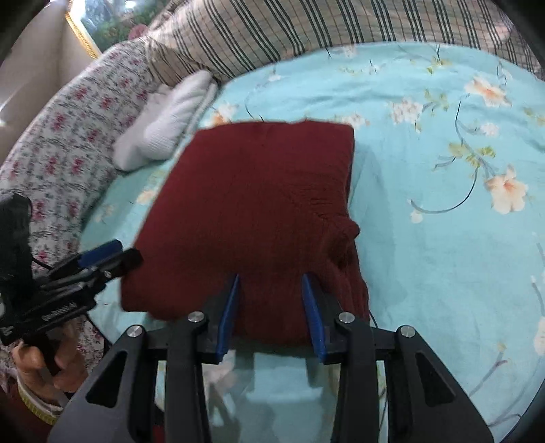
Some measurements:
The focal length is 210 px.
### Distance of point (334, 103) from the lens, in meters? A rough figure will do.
The camera is 0.29 meters from point (334, 103).

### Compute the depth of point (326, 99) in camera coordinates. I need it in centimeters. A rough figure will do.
Estimated at 30 centimeters.

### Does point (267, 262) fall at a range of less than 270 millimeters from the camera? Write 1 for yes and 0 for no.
1

